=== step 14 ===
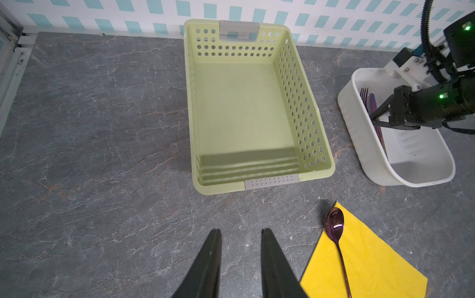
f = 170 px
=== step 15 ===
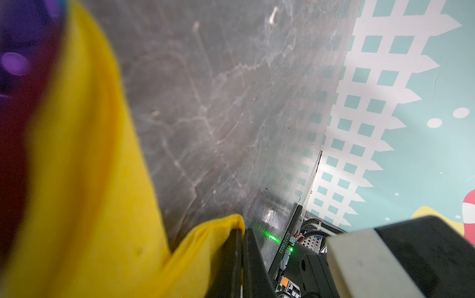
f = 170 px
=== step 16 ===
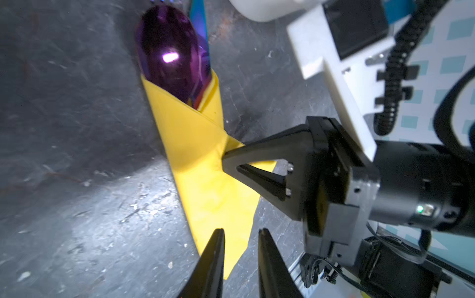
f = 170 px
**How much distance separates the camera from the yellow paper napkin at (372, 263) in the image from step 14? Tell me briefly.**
The depth is 0.291 m.

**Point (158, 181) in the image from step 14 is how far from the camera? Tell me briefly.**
Depth: 0.280 m.

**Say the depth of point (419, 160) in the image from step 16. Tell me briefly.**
About 0.108 m from the camera.

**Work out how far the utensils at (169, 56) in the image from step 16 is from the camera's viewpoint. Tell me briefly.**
Close to 0.100 m.

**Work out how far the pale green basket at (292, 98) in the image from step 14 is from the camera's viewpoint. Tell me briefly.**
Around 0.341 m.

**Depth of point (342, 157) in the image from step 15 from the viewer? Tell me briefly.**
Estimated at 0.491 m.

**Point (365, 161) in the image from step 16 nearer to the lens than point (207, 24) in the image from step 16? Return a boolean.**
true

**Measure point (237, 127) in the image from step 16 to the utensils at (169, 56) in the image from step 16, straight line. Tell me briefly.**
About 0.085 m, straight-line.

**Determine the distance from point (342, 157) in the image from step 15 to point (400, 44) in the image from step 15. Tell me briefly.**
Somewhere around 0.275 m.

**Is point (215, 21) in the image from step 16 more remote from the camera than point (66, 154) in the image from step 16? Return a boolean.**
true

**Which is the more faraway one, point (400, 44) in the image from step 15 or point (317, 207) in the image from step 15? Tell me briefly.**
Point (317, 207) in the image from step 15, I'd say.

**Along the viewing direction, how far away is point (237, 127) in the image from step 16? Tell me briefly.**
Looks like 0.167 m.

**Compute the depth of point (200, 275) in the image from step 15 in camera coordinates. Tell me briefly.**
The camera is 0.064 m from point (200, 275) in the image from step 15.

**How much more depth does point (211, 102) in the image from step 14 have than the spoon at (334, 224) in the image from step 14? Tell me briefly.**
0.057 m.

